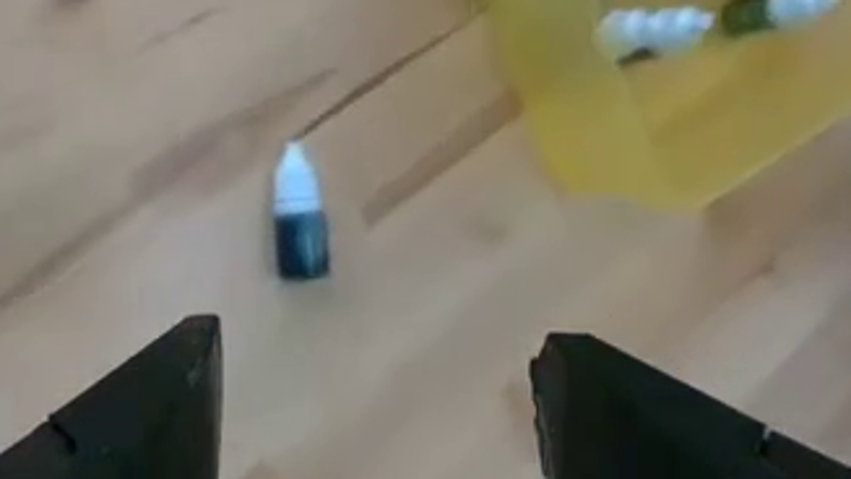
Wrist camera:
Relative to the jaws, the side-to-side position of the small bottle located at [787, 6] is 7.6 in right.
With respect to the fingers, the yellow tray located at [701, 102] is located on the right.
To be level with the small bottle located at [787, 6], the gripper must still advance 10.8 in.
